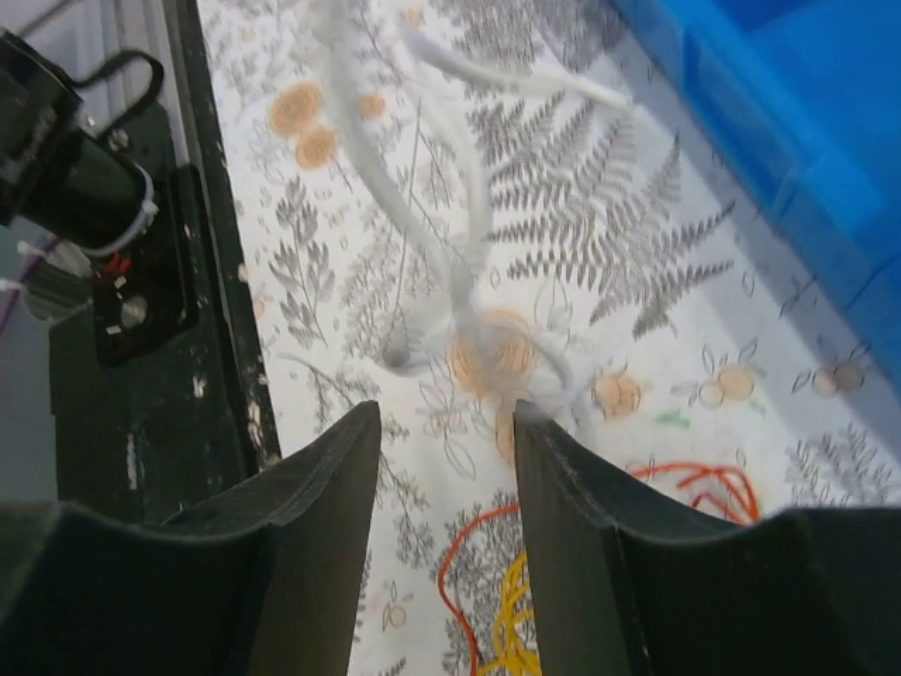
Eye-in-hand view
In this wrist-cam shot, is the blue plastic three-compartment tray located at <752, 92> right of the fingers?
Yes
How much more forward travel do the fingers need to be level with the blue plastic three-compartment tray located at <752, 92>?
10.4 cm
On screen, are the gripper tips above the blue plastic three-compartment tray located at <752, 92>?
No
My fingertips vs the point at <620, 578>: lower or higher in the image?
Higher
